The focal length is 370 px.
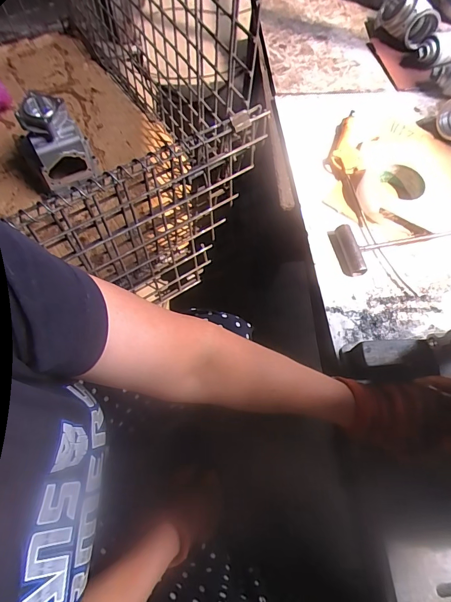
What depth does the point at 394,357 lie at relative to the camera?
1.447 feet

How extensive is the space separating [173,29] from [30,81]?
0.677 meters

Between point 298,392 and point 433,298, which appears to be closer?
point 298,392

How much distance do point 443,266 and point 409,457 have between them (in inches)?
12.74

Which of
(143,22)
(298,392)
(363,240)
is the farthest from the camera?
(143,22)

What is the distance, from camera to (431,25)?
2.695 ft

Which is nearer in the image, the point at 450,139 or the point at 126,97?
the point at 450,139

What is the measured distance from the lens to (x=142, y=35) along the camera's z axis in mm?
862

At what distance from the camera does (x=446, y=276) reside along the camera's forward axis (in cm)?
57.8

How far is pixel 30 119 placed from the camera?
821mm

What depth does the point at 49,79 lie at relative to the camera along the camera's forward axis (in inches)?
43.68

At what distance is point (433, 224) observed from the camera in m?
0.603

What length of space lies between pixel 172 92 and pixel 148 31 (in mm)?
128

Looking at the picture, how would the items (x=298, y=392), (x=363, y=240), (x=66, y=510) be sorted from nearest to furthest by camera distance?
(x=66, y=510)
(x=298, y=392)
(x=363, y=240)

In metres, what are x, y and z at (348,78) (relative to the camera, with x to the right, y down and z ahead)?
(0.260, -0.469, 0.770)

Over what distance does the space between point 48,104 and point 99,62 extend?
16.74 inches

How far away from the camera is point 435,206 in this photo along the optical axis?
611 mm

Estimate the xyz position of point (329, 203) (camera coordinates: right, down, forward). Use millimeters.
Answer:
(179, -168, 630)

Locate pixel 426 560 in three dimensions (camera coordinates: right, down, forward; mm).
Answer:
(220, 283, 399)

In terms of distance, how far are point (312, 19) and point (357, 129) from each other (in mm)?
383

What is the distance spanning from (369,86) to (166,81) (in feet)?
1.544

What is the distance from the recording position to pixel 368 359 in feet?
1.447
